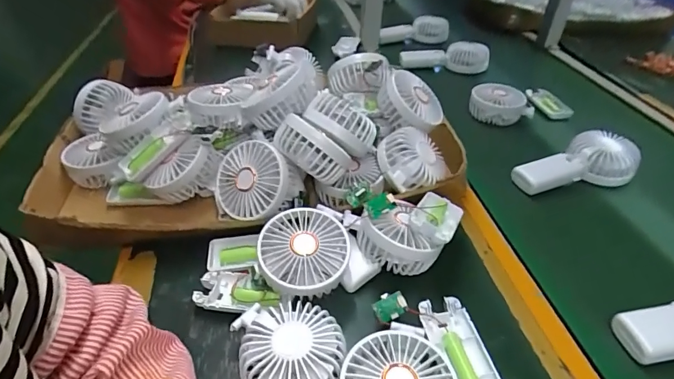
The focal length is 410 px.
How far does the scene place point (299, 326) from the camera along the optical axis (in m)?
0.335

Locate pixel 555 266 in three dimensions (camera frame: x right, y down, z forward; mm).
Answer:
(396, 139, 742)

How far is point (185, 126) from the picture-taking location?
0.474 meters

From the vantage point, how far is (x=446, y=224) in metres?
0.425

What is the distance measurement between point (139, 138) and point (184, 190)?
0.095 meters

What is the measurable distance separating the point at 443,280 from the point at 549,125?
17.58 inches

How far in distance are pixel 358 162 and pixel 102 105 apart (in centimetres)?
37.8

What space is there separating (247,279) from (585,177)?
47.5cm

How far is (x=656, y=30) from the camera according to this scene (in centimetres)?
99.0

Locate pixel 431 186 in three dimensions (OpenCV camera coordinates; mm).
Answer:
(109, -3, 476)

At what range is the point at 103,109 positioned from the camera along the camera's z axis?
58.3cm

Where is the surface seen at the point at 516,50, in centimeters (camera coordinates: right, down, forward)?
(42.6, -33.1, 97.6)

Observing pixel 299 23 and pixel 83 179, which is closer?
pixel 83 179

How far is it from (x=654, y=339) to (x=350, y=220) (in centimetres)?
29.2

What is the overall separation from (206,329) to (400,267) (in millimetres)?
193

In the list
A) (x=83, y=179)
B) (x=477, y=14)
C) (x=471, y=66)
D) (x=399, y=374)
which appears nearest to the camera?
(x=399, y=374)

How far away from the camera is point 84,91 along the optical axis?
595 mm

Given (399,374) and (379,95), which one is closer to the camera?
(399,374)

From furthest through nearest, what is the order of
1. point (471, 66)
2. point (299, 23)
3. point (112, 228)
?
point (299, 23) > point (471, 66) > point (112, 228)

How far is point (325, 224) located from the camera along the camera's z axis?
1.343 feet

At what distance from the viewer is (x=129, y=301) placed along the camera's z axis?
0.304m

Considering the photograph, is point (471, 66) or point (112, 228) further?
point (471, 66)

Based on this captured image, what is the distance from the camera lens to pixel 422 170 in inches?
18.82
